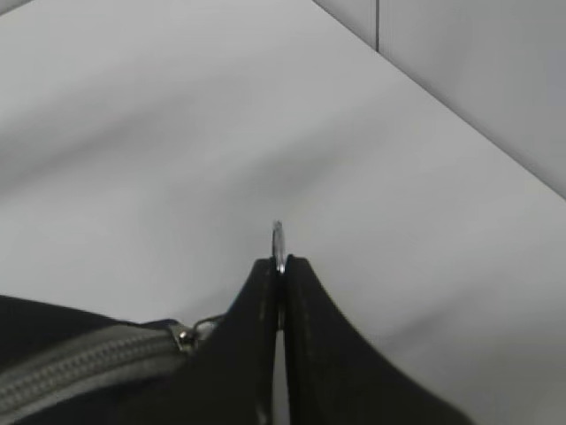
Operator: Depth of the pale wall seen at (x=478, y=80) from the viewer?
(1) 332 millimeters
(2) 671 millimeters
(3) 1354 millimeters
Robot: (1) 332 millimeters
Operator: Depth of the surface at (x=110, y=282) from the viewer?
(1) 106 millimeters
(2) 184 millimeters
(3) 318 millimeters
Robot: (3) 318 millimeters
Operator: Depth of the surface at (x=233, y=263) from the viewer?
(1) 506 millimeters
(2) 311 millimeters
Robot: (2) 311 millimeters
Operator: Depth of the surface at (x=219, y=177) from the viewer?
(1) 540 millimeters
(2) 362 millimeters
Robot: (2) 362 millimeters
Operator: Depth of the surface at (x=398, y=204) from the viewer?
(1) 530 millimeters
(2) 320 millimeters
(3) 193 millimeters
Robot: (2) 320 millimeters
Operator: Depth of the surface at (x=276, y=101) from the viewer?
(1) 408 millimeters
(2) 129 millimeters
(3) 728 millimeters
(4) 229 millimeters
Robot: (1) 408 millimeters
Operator: Estimate depth: the surface at (x=418, y=169).
(1) 718 millimeters
(2) 336 millimeters
Robot: (2) 336 millimeters
Operator: How far would I have to move to get from the pale wall seen at (x=478, y=80) to the surface at (x=418, y=169) in a straight line?
(1) 38 millimeters
(2) 18 millimeters
(3) 8 millimeters
(4) 81 millimeters
Robot: (4) 81 millimeters
